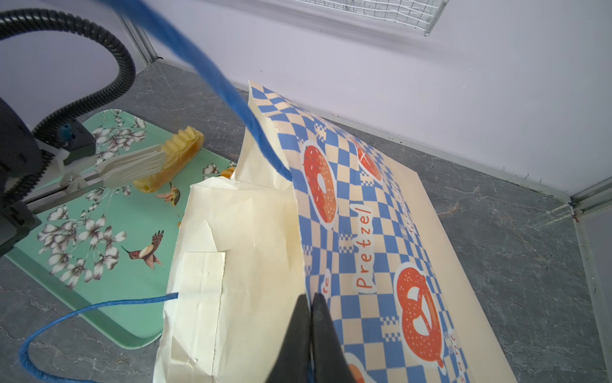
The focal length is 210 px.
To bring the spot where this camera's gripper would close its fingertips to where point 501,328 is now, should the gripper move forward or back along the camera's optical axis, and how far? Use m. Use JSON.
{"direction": "forward", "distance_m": 0.236}

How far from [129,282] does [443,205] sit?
57.4 centimetres

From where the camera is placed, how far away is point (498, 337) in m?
0.324

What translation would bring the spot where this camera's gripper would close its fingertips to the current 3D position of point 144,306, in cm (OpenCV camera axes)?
(-25.0, 12.4, 23.3)

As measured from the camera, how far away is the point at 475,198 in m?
0.441

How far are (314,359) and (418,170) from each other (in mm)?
478

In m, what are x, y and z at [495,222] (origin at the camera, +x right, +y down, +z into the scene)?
(0.361, 0.069, 0.416)

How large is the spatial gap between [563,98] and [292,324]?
0.552 meters

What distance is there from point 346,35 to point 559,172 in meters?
0.522

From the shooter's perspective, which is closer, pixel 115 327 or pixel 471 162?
pixel 115 327

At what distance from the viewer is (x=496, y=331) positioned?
1.075 ft

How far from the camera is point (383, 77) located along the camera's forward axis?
45.4 cm

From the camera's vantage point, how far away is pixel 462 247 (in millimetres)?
390

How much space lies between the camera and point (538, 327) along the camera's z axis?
33.2 centimetres

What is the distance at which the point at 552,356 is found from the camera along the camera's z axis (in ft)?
1.032

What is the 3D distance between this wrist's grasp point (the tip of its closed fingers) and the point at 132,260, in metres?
0.402

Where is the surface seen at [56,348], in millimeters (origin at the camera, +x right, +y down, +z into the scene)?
(-356, 216, 303)

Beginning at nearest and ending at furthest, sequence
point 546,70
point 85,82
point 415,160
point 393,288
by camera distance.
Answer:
point 393,288 < point 546,70 < point 415,160 < point 85,82

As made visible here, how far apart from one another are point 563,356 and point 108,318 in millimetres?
671

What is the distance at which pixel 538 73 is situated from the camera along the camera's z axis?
352 mm

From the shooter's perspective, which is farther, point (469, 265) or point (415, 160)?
point (415, 160)

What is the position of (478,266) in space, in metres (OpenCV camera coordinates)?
(0.294, 0.134, 0.375)

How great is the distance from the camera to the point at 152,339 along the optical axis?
29.9cm

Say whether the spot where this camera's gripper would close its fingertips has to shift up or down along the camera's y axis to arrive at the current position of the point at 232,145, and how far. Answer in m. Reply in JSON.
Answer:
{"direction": "up", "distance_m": 0.135}

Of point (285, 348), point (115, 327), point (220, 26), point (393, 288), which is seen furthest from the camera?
point (220, 26)

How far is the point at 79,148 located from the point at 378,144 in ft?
1.601

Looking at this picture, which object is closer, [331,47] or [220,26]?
[331,47]
